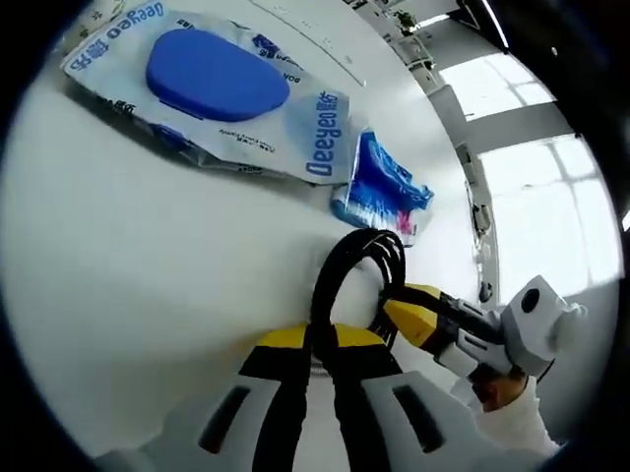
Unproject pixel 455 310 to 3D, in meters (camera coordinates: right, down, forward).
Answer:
(0.124, 0.070, 0.154)

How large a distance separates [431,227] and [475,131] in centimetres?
279.1

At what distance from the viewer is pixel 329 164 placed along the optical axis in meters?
0.122

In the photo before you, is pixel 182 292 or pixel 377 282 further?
pixel 377 282

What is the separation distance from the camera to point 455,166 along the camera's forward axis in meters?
0.737

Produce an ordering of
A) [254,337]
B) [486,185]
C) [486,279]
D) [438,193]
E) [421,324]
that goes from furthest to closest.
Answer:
[486,185] > [486,279] > [438,193] > [421,324] > [254,337]

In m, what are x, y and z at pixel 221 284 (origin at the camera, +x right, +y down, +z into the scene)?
(-0.049, 0.025, 0.092)

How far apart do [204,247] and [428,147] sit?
49.7 centimetres

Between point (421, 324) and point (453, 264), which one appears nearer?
point (421, 324)

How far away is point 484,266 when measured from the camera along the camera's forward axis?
158.3 centimetres

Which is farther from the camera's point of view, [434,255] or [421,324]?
[434,255]

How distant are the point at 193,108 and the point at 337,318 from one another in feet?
0.528

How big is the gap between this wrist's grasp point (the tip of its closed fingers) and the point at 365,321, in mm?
60

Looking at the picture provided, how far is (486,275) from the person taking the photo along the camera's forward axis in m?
1.541

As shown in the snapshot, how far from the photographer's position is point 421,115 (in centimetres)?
46.0

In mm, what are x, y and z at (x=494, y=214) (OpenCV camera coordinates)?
(1852, -207, 1649)

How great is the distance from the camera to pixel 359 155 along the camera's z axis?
15.0 centimetres

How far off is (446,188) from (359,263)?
0.453m

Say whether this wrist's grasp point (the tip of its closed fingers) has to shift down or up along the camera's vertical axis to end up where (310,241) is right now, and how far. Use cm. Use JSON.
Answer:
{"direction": "up", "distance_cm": 4.6}

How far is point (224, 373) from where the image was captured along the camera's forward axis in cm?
8.2

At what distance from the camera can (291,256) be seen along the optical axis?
0.405 feet

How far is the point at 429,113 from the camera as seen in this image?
0.581 metres

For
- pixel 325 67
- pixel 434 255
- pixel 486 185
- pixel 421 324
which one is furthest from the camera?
pixel 486 185

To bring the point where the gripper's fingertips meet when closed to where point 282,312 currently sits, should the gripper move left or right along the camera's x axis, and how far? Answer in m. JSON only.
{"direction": "left", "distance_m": 0.020}

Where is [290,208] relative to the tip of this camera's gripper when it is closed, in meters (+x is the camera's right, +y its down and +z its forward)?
(-0.016, -0.066, 0.003)

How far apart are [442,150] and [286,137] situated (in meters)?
0.649

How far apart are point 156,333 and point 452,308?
0.218 m
